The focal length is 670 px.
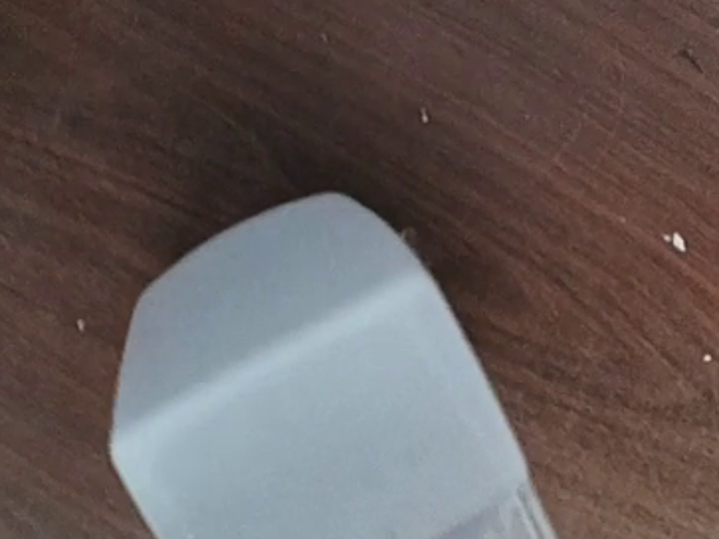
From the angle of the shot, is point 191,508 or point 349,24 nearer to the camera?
point 191,508

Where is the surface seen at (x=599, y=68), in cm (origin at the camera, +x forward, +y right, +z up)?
(28.4, 10.9, 9.4)

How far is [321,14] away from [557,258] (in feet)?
0.475

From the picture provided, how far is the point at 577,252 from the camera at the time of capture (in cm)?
27.4

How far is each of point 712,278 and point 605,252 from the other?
0.191 ft

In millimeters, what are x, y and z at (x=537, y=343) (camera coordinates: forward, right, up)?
(269, 74, -30)

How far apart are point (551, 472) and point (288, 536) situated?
0.750ft

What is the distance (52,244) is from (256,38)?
4.72 inches

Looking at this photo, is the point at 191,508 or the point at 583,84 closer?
the point at 191,508

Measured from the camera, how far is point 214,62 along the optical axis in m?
0.268

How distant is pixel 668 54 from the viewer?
0.947ft

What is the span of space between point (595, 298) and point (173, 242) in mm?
177

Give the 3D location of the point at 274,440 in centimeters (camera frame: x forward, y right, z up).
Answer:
(6.3, -0.8, -1.7)

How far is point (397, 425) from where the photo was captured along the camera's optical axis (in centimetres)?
6.4

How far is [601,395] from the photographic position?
0.270 m

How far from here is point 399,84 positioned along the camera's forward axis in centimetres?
27.4

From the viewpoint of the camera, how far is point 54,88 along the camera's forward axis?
0.260 metres

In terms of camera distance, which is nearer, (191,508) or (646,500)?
(191,508)

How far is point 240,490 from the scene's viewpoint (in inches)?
2.45

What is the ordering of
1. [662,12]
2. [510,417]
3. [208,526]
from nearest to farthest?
[208,526], [510,417], [662,12]

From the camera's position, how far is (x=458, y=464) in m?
0.064

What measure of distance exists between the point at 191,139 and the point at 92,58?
6.0cm

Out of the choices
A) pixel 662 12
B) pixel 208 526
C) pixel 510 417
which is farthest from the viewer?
pixel 662 12
